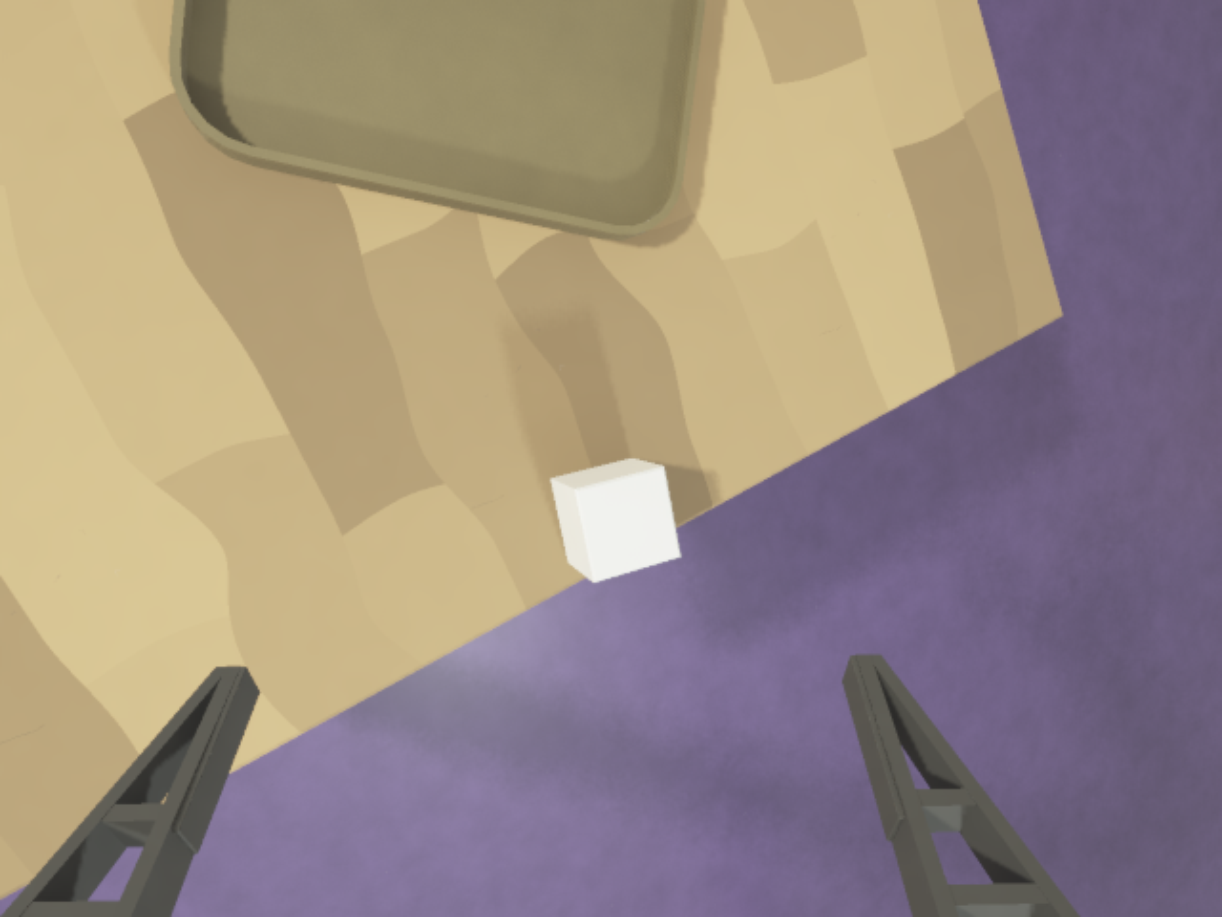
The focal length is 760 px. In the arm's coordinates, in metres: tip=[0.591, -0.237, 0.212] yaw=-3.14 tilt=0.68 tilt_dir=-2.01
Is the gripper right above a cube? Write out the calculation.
Cube: pixel (615, 518)
Going straight down, the gripper lands at: (425, 500)
Gap right in the image ≈ 0.066 m
Gap up in the image ≈ -0.006 m
Image right, in the arm's axes = (cos(yaw), sin(yaw)) = (cos(-3.14), sin(-3.14)) = (-1.000, -0.002)
Image up, in the arm's axes = (-sin(yaw), cos(yaw)) = (0.002, -1.000)
Move = gap right × image right + gap up × image up = 0.066 × (-1.000, -0.002) + (-0.006) × (0.002, -1.000) = (-0.066, 0.006) m
Goal = tip + move = (0.591, -0.237) + (-0.066, 0.006) = (0.525, -0.231) m
Distance to move = √((-0.066)² + 0.006²) = 0.066 m
Lined up (within 0.02 m)? 0.066 ≥ 0.02, so no
